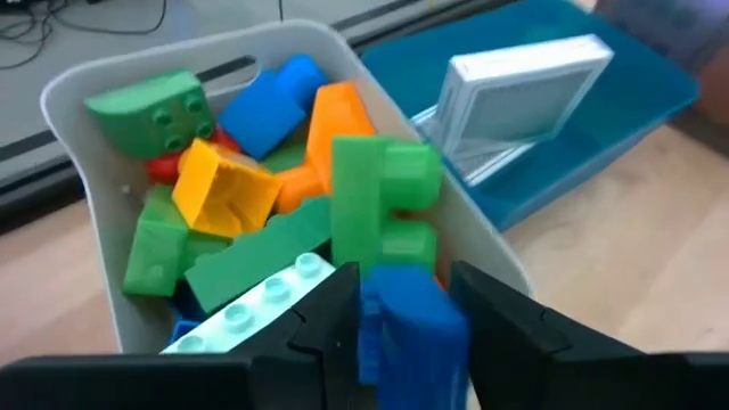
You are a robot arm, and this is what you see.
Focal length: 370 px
How far off is the grey bin at column 97, row 214 from whoever took this picture (centimeters)? -> It's about 15.4 centimeters away.
What's the distance between the white card at column 518, row 97 and the grey bin at column 97, row 214 (centimeters)? -> The distance is about 21.4 centimeters.
What depth does the camera see the green brick at column 382, row 205 at (centimeters)? -> The green brick at column 382, row 205 sits about 14.6 centimeters away.
In this picture, how far from the camera is the surface at column 621, row 174 (centimeters)? -> It's roughly 27.2 centimeters from the lens.
If I'm looking through this camera, how far away is the surface at column 369, row 239 (centimeters)? -> Approximately 14.5 centimeters.
State how much farther from the camera the white card at column 518, row 97 is than the blue brick at column 407, row 306. Report lengths in centimeters. -> 11.0 centimeters behind.
